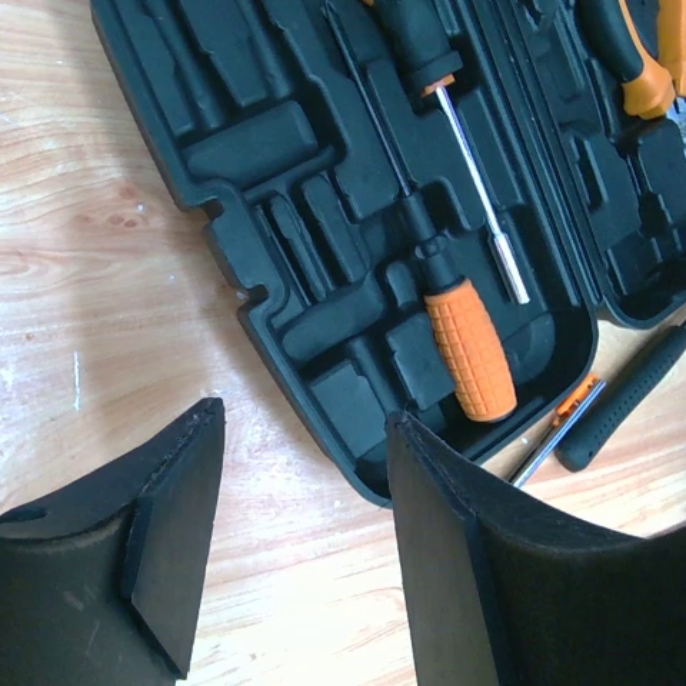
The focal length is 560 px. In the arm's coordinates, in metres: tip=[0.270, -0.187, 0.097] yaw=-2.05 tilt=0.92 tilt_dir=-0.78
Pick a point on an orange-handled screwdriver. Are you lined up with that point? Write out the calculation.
Orange-handled screwdriver: at (470, 346)
Going straight down, the gripper lands at: (228, 389)
Error right in the picture ≈ 0.094 m
Error up in the picture ≈ 0.021 m
Picture right, in the arm's axes = (cos(yaw), sin(yaw)) = (cos(-2.05), sin(-2.05)) = (-0.461, -0.887)
Picture up, in the arm's axes = (-sin(yaw), cos(yaw)) = (0.887, -0.461)
Move = error right * picture right + error up * picture up = 0.094 * (-0.461, -0.887) + 0.021 * (0.887, -0.461) = (-0.025, -0.093) m
New position = tip + move = (0.270, -0.187) + (-0.025, -0.093) = (0.245, -0.280) m
Distance to move = sqrt((-0.025)^2 + (-0.093)^2) = 0.096 m
Lined up (within 0.02 m)? 0.096 >= 0.02, so no
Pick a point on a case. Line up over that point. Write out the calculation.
Case: at (245, 100)
Going straight down, the gripper lands at: (228, 389)
Error right in the picture ≈ -0.004 m
Error up in the picture ≈ 0.105 m
Picture right, in the arm's axes = (cos(yaw), sin(yaw)) = (cos(-2.05), sin(-2.05)) = (-0.461, -0.887)
Picture up, in the arm's axes = (-sin(yaw), cos(yaw)) = (0.887, -0.461)
Move = error right * picture right + error up * picture up = -0.004 * (-0.461, -0.887) + 0.105 * (0.887, -0.461) = (0.095, -0.045) m
New position = tip + move = (0.270, -0.187) + (0.095, -0.045) = (0.365, -0.232) m
Distance to move = sqrt(0.095^2 + (-0.045)^2) = 0.105 m
Lined up before moving (within 0.02 m)? 0.105 >= 0.02, so no
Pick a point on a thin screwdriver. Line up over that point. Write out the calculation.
Thin screwdriver: at (429, 60)
Going straight down, the gripper lands at: (228, 389)
Error right in the picture ≈ 0.069 m
Error up in the picture ≈ 0.133 m
Picture right, in the arm's axes = (cos(yaw), sin(yaw)) = (cos(-2.05), sin(-2.05)) = (-0.461, -0.887)
Picture up, in the arm's axes = (-sin(yaw), cos(yaw)) = (0.887, -0.461)
Move = error right * picture right + error up * picture up = 0.069 * (-0.461, -0.887) + 0.133 * (0.887, -0.461) = (0.086, -0.123) m
New position = tip + move = (0.270, -0.187) + (0.086, -0.123) = (0.356, -0.310) m
Distance to move = sqrt(0.086^2 + (-0.123)^2) = 0.150 m
Lined up before moving (within 0.02 m)? 0.150 >= 0.02, so no
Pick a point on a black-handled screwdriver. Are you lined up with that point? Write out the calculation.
Black-handled screwdriver: at (658, 358)
Going straight down, the gripper lands at: (228, 389)
Error right in the picture ≈ 0.237 m
Error up in the picture ≈ 0.017 m
Picture right, in the arm's axes = (cos(yaw), sin(yaw)) = (cos(-2.05), sin(-2.05)) = (-0.461, -0.887)
Picture up, in the arm's axes = (-sin(yaw), cos(yaw)) = (0.887, -0.461)
Move = error right * picture right + error up * picture up = 0.237 * (-0.461, -0.887) + 0.017 * (0.887, -0.461) = (-0.094, -0.218) m
New position = tip + move = (0.270, -0.187) + (-0.094, -0.218) = (0.176, -0.405) m
Distance to move = sqrt((-0.094)^2 + (-0.218)^2) = 0.237 m
Lined up (within 0.02 m)? 0.237 >= 0.02, so no
